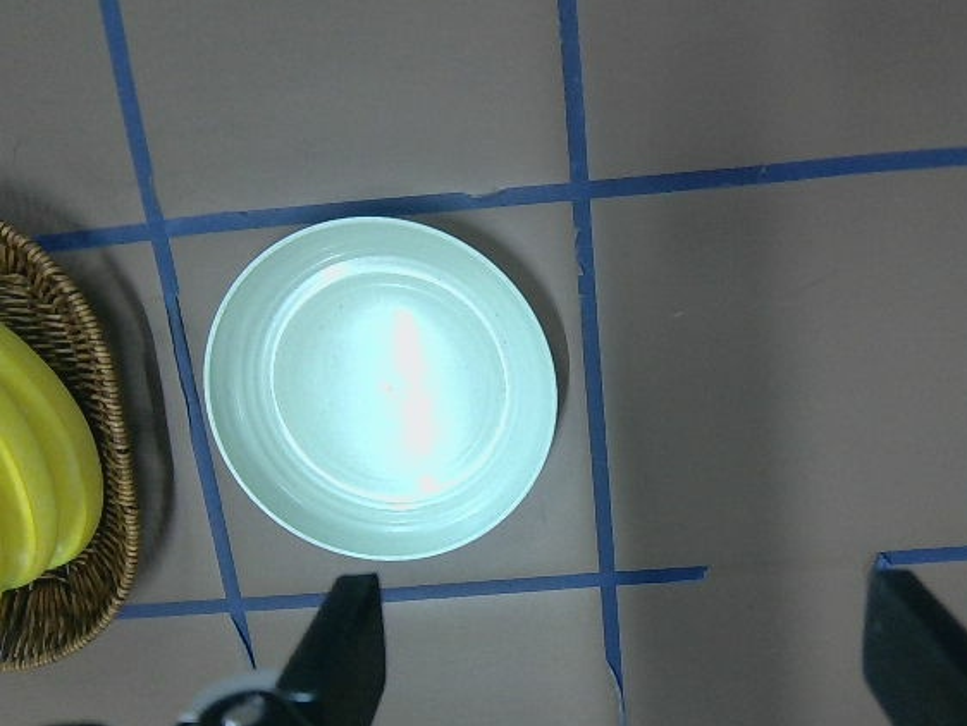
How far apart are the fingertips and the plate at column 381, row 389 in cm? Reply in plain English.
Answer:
About 33.3 cm straight-line.
